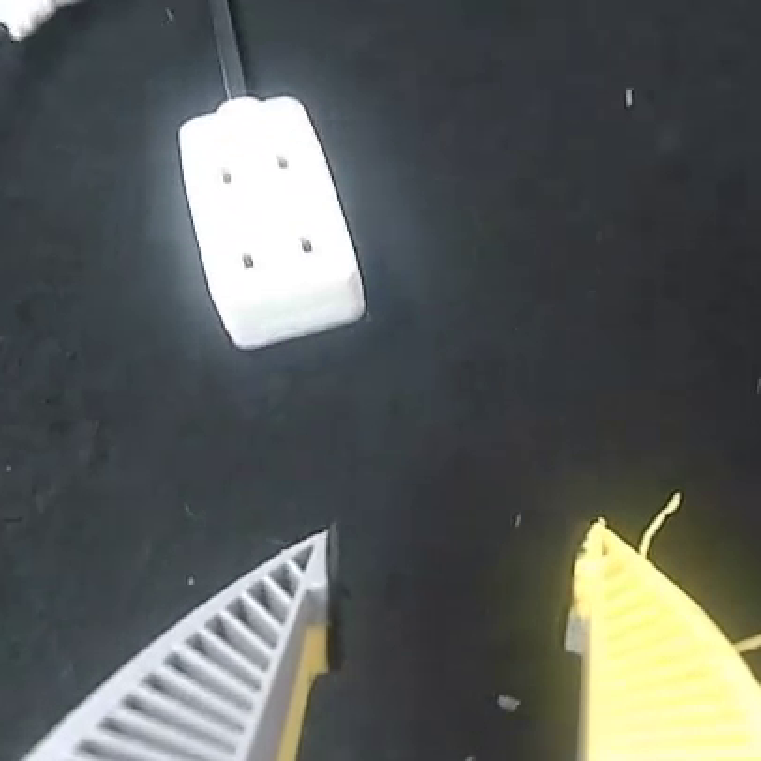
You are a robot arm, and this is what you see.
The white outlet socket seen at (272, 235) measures 1 inch across.
